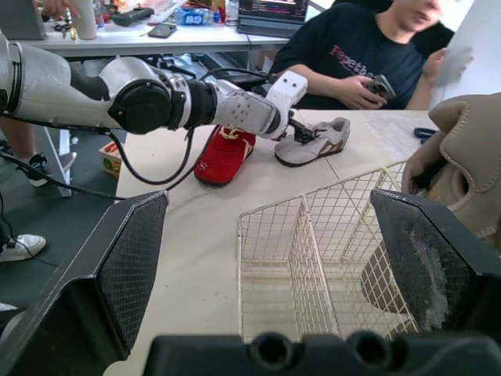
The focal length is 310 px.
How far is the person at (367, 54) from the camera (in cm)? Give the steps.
Physical size ≈ 48.2 cm
Endpoints: (276, 54), (442, 54)
Apparent size = 442 - 276 = 166 px
Distance from the camera = focal length * physical size / apparent size = 310 * 48.2 / 166 = 90.0 cm
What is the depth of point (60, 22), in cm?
109.8
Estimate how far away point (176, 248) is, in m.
0.413
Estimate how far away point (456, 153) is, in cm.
16.8
